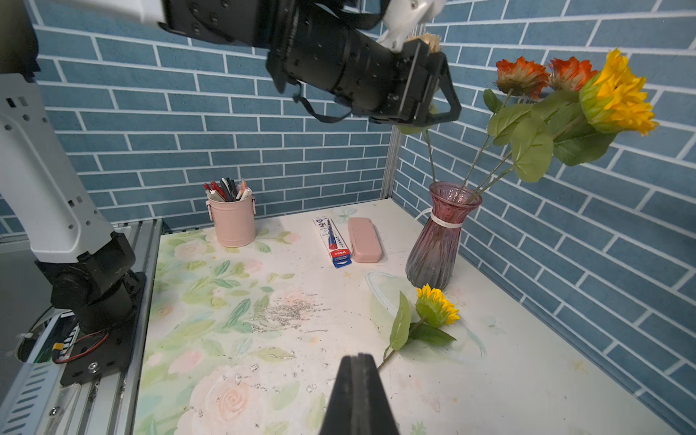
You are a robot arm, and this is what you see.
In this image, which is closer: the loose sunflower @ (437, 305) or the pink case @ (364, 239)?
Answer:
loose sunflower
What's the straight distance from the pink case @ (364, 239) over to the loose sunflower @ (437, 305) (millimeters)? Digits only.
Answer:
250
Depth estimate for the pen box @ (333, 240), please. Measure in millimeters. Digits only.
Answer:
644
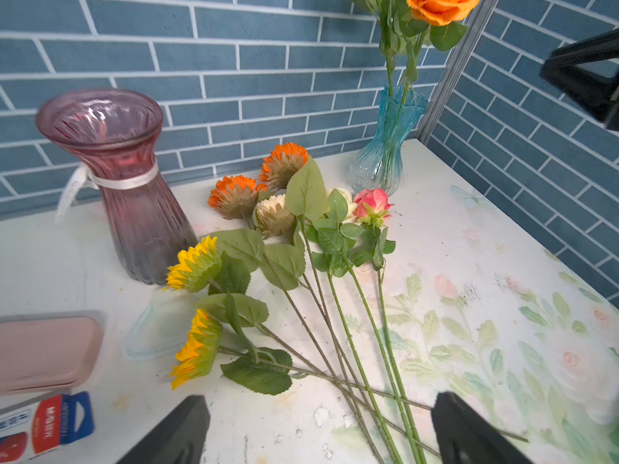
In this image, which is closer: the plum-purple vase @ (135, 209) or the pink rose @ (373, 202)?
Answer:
plum-purple vase
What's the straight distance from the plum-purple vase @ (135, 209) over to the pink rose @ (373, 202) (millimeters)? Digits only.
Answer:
370
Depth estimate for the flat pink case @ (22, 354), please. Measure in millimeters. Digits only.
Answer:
286
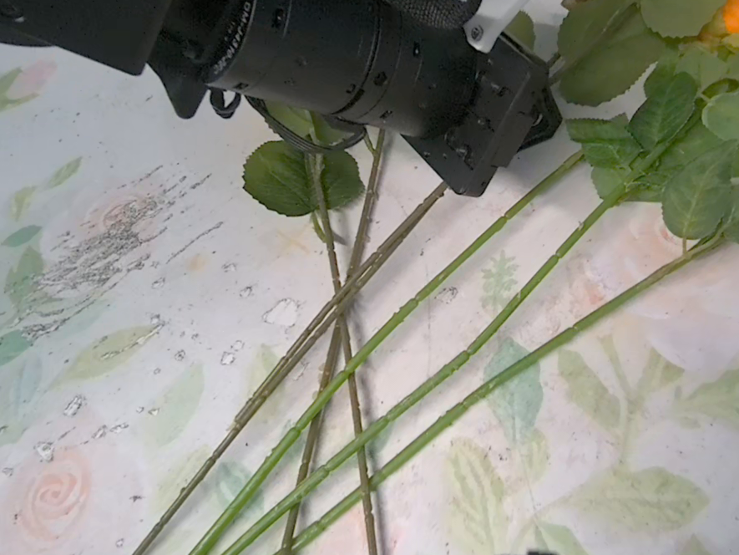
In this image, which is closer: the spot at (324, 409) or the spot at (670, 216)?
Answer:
spot at (670, 216)
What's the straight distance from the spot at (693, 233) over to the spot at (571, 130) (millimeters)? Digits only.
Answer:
94
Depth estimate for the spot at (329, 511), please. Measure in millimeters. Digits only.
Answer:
291
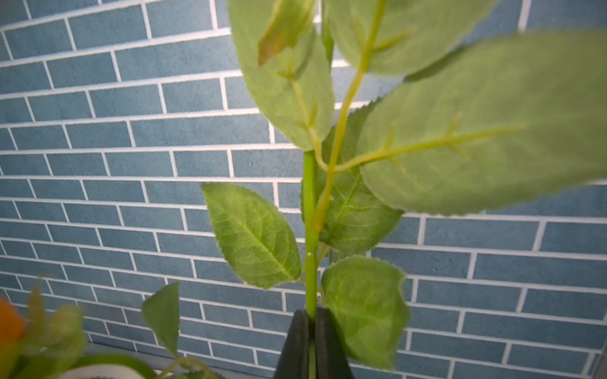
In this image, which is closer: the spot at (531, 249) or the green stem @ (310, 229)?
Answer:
green stem @ (310, 229)
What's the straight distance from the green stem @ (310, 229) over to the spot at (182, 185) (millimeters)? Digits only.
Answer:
299
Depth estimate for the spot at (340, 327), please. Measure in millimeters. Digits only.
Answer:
82
